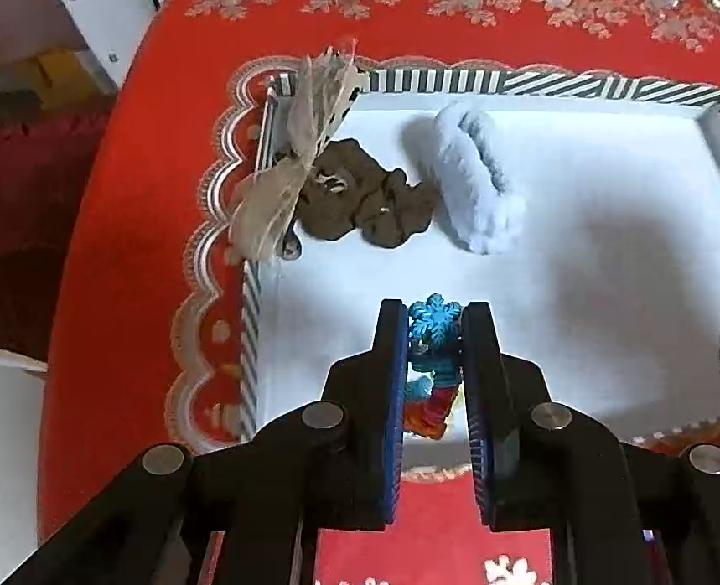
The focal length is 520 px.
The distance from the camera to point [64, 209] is 0.671 meters.
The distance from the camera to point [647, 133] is 0.314 meters.
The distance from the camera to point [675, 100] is 0.302 meters.
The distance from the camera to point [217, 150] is 0.318 meters.
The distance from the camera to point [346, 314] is 0.274 meters.
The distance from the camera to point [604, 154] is 0.308 meters.
